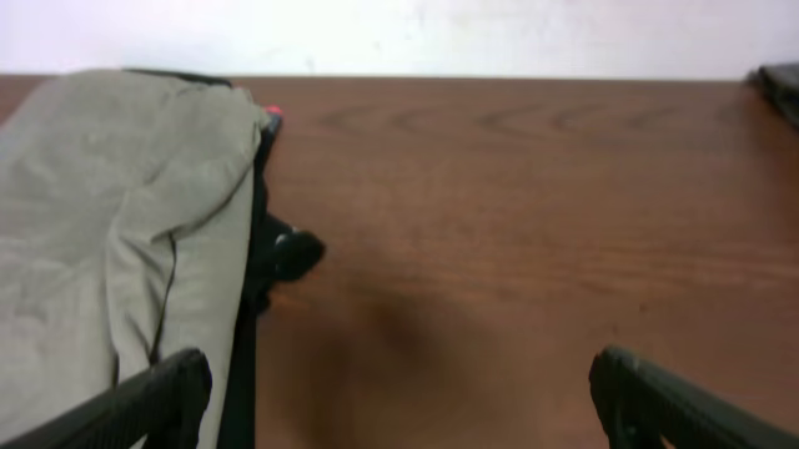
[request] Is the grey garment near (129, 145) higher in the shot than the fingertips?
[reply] yes
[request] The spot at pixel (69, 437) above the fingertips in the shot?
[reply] no
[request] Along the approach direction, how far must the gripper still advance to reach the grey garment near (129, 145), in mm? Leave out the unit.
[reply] 304
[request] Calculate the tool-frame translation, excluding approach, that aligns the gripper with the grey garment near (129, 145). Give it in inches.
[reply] 10.2 left, 1.1 down
